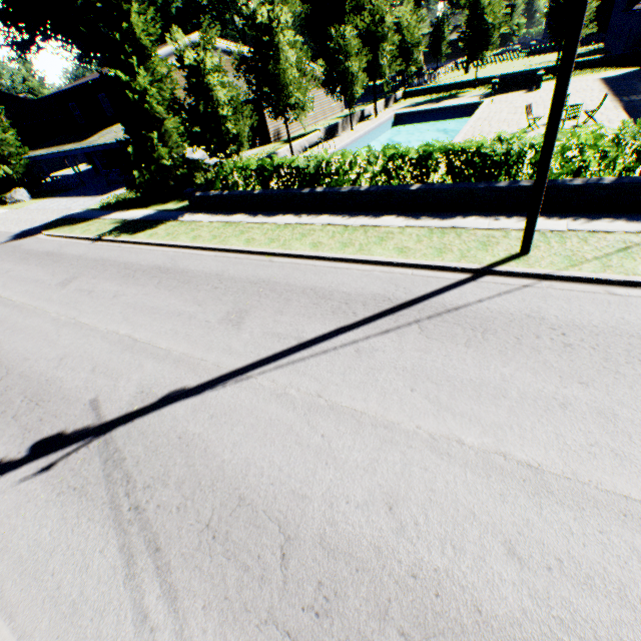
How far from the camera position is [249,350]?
6.59 m

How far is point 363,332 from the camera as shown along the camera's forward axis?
252 inches

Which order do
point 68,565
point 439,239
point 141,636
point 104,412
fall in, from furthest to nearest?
point 439,239 → point 104,412 → point 68,565 → point 141,636

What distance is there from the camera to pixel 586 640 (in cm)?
274

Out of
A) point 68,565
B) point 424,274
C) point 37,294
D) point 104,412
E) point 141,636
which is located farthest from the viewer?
point 37,294

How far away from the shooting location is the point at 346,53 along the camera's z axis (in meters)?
22.4

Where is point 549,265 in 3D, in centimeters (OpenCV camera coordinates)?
(487, -116, 682)

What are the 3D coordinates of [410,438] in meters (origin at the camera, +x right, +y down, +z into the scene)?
(1.25, 1.64, 4.46)

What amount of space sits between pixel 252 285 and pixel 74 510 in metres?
5.77

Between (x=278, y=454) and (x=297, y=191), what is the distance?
33.6ft

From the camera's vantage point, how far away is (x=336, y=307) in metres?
7.21

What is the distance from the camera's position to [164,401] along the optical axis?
5.89 m

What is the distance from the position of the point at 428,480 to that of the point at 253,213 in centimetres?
1207

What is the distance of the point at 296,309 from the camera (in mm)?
7430

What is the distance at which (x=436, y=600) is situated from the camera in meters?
3.11

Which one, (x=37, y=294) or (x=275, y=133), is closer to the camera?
(x=37, y=294)

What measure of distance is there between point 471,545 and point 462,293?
4714 mm

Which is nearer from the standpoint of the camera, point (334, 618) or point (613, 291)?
point (334, 618)

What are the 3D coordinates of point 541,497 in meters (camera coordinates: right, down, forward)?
(2.50, 2.00, 3.62)

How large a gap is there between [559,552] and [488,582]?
2.62 feet

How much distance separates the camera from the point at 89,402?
246 inches

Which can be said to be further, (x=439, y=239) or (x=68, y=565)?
(x=439, y=239)

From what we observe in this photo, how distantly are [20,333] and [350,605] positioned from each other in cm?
1077
